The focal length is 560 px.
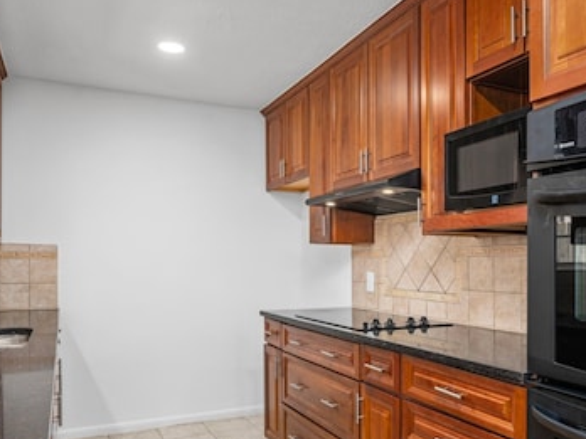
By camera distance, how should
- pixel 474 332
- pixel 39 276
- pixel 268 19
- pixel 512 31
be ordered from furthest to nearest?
1. pixel 39 276
2. pixel 268 19
3. pixel 474 332
4. pixel 512 31

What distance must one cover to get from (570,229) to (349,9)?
5.91 feet

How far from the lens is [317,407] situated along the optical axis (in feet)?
9.11

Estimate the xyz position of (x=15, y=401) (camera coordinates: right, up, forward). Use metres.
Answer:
(-0.69, -0.46, 1.46)

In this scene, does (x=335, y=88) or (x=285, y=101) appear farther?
(x=285, y=101)

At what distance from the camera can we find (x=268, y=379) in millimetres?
3483

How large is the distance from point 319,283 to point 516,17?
2.83 meters

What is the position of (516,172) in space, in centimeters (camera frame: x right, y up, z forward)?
(78, 16, 189)

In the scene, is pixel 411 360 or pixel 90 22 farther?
pixel 90 22

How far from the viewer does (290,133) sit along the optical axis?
4.02 metres

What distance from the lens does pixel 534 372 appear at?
1.43 metres

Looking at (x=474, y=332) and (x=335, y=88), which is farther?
(x=335, y=88)

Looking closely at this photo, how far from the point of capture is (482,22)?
2.15 meters

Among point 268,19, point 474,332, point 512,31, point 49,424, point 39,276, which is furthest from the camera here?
point 39,276

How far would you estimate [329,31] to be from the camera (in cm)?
300

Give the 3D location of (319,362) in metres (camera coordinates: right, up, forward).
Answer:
(0.14, -0.72, 2.77)

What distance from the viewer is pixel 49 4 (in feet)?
9.24

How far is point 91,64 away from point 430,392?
2.86 meters

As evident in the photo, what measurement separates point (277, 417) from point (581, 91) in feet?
8.62

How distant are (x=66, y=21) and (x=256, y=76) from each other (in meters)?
1.15

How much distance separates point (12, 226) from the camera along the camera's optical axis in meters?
3.89

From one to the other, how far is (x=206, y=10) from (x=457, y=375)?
2.05m

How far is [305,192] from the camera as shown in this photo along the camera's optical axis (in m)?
4.57
